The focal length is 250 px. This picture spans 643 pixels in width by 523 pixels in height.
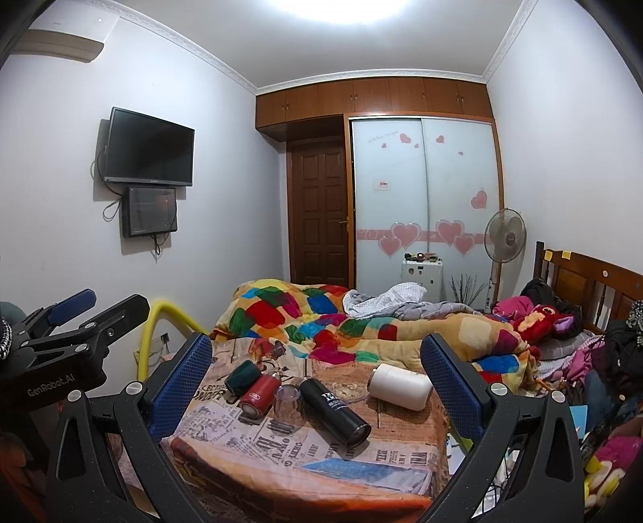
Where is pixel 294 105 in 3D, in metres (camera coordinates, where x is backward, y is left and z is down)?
(-2.304, 0.206, -1.758)

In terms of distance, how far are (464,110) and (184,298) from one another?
3057 millimetres

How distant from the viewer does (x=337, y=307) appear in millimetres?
1335

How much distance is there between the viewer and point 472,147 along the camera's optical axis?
1864 mm

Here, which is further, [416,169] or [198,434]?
[416,169]

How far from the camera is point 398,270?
234.8 cm

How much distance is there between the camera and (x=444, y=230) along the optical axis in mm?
2126

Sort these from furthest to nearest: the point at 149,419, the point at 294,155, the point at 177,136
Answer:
1. the point at 294,155
2. the point at 177,136
3. the point at 149,419

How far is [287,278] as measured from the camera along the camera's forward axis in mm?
3419

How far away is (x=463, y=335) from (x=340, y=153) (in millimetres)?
2736

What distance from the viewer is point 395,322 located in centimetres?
100.1

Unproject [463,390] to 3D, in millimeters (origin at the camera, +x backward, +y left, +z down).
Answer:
(-73, -57, 47)

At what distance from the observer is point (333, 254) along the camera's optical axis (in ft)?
10.428

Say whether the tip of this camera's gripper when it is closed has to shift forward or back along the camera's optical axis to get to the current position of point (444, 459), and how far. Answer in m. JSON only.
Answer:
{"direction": "forward", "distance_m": 0.189}

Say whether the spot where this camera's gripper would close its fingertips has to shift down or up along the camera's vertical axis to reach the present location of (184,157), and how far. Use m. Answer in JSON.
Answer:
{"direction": "up", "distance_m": 0.797}

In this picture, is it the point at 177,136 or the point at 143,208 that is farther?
the point at 177,136

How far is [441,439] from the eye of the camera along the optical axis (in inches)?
14.47

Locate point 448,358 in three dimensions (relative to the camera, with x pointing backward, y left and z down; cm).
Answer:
(-9.1, -5.8, 4.0)

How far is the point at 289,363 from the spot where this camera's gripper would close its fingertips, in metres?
0.746

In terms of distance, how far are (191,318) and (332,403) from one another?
63.34 inches

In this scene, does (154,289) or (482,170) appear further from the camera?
(482,170)

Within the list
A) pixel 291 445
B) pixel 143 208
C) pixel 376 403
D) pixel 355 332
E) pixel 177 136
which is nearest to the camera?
pixel 291 445

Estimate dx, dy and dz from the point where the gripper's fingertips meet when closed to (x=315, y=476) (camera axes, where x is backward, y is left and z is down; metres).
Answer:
(-0.198, -0.002, 0.339)

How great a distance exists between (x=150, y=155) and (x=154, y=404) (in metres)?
1.634

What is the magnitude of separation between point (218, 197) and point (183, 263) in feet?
2.303

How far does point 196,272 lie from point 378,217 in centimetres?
171.6

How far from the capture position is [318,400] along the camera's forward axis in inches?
18.37
